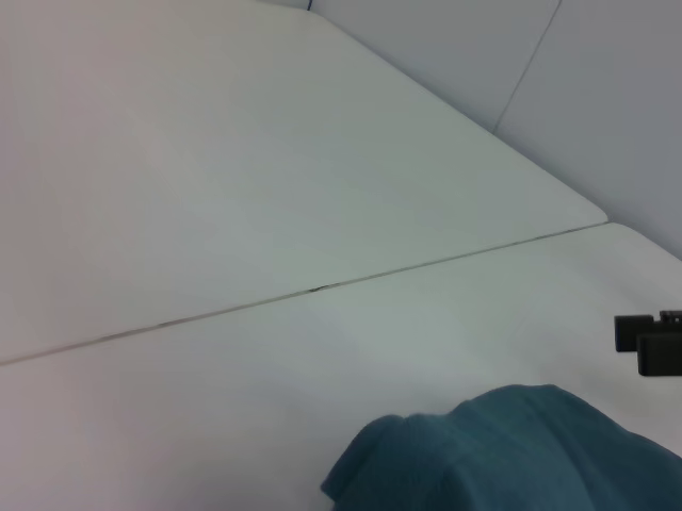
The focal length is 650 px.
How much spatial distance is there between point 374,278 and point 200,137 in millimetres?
201

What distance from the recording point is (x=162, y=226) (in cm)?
42.2

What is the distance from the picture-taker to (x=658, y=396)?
465mm

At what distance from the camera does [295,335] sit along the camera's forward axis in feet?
1.243

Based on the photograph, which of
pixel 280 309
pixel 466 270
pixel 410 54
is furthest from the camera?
pixel 410 54

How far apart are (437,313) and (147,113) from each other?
0.295 meters

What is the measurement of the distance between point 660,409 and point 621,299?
14.4cm

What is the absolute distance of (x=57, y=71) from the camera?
554mm

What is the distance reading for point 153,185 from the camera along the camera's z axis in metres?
0.460

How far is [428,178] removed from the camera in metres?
0.653

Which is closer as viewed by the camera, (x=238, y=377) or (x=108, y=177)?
(x=238, y=377)

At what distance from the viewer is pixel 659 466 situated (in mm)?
351

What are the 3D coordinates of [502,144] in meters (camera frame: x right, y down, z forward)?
(0.216, -0.149, 0.837)

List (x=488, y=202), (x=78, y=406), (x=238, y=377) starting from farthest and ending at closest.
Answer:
(x=488, y=202), (x=238, y=377), (x=78, y=406)

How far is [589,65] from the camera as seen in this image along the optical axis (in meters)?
0.762

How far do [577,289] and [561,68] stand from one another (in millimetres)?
345

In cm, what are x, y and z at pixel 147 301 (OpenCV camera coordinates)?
(-10.3, 2.3, 35.9)

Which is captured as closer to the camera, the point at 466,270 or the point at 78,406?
the point at 78,406

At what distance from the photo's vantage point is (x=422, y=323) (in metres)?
0.437

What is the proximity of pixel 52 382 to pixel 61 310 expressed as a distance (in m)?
0.049

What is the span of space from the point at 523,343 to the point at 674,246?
367 millimetres

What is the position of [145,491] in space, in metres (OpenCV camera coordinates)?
(-0.077, 0.094, 0.267)

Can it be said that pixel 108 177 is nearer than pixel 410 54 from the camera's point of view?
Yes
